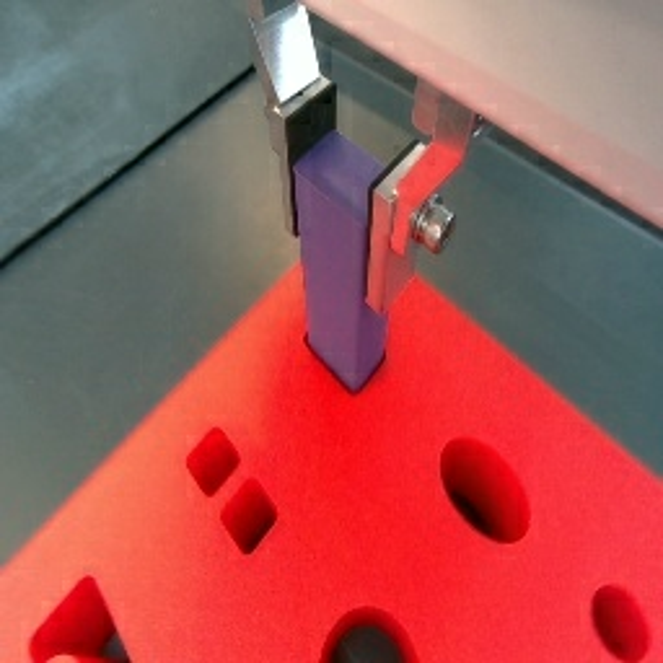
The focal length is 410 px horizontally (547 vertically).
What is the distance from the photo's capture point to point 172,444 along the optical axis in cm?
17.6

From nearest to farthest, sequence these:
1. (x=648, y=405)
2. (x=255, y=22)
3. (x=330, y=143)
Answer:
1. (x=255, y=22)
2. (x=330, y=143)
3. (x=648, y=405)

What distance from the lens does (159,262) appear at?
28.8 centimetres

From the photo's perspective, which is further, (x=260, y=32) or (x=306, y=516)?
(x=306, y=516)

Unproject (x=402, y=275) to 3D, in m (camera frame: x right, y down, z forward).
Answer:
(0.026, -0.014, 0.132)

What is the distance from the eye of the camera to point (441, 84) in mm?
77

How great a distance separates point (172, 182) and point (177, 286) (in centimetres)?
8.5

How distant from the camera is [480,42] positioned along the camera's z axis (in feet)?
0.227

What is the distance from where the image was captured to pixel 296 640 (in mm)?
140

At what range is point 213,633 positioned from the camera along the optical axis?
143 millimetres

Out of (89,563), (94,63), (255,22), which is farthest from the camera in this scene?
(94,63)

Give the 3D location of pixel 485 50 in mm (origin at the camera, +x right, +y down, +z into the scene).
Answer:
(28, -36, 69)

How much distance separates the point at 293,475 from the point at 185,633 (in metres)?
0.057

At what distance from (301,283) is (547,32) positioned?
0.156 m

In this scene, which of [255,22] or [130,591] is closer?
[255,22]

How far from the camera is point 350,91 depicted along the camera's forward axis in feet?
1.196

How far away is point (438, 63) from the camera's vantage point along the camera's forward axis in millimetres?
76

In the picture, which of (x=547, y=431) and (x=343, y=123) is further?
(x=343, y=123)

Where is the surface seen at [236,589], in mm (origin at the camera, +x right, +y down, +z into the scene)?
(-32, 72, 149)

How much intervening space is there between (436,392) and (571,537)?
2.52 inches

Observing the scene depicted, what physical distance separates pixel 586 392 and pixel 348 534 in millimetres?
160

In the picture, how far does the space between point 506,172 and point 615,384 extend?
0.143m

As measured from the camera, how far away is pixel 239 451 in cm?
17.2
